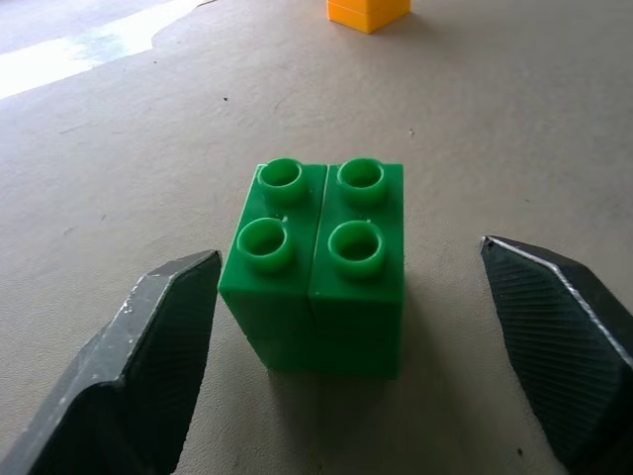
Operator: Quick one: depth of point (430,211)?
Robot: 12.7 centimetres
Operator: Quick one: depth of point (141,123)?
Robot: 18.9 centimetres
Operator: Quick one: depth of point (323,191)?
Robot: 8.8 centimetres
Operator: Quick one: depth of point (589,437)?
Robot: 6.2 centimetres
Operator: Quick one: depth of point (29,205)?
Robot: 16.0 centimetres
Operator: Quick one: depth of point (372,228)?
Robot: 7.3 centimetres
